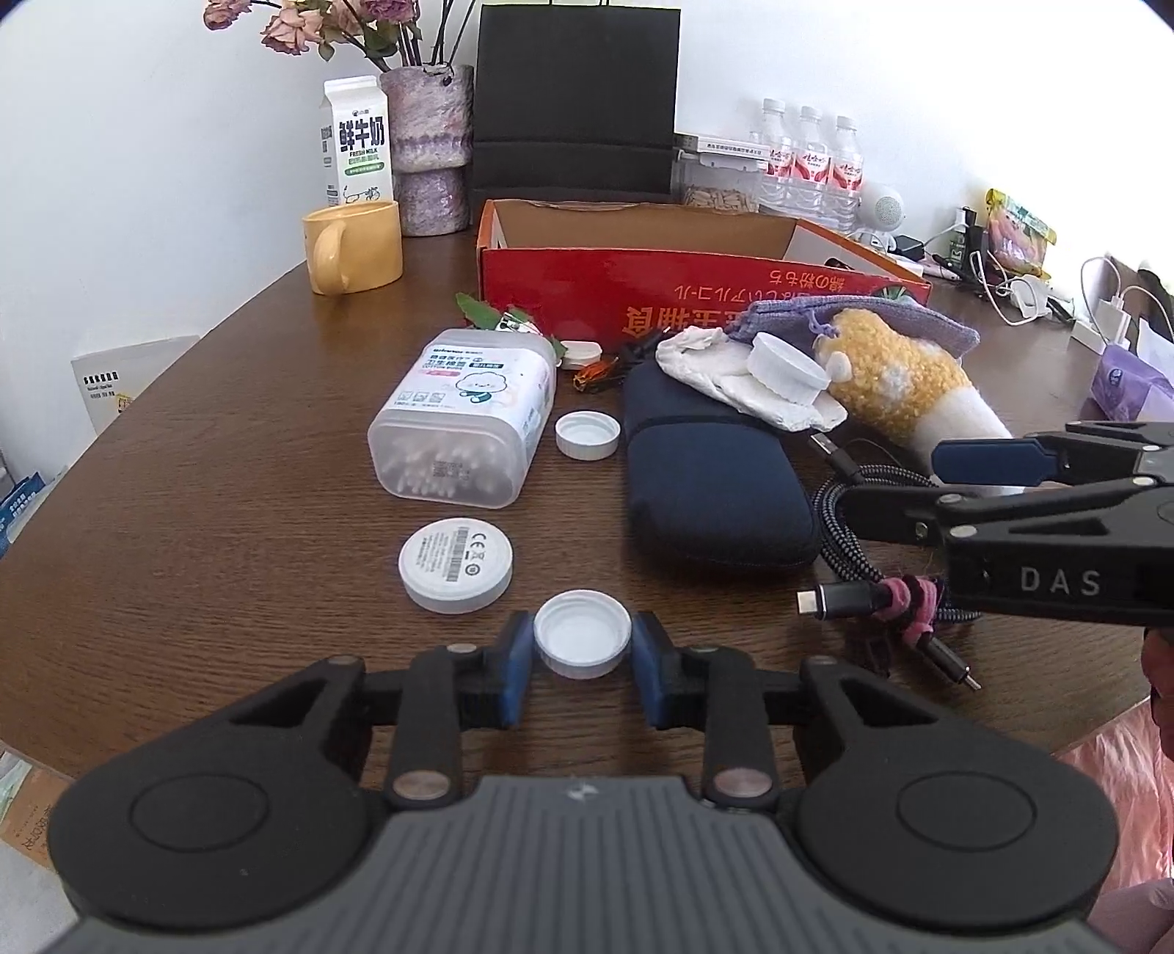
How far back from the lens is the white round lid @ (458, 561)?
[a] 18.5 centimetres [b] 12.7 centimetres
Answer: [a]
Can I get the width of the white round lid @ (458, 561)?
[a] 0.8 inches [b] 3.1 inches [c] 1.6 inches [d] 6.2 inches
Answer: [c]
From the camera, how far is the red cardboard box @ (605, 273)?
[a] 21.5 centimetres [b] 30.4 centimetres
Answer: [b]
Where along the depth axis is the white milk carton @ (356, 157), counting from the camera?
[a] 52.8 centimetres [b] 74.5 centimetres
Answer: [a]
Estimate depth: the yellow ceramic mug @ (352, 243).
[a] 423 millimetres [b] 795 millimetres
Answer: [a]
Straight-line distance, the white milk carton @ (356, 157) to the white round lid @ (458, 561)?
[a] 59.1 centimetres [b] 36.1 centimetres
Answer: [a]
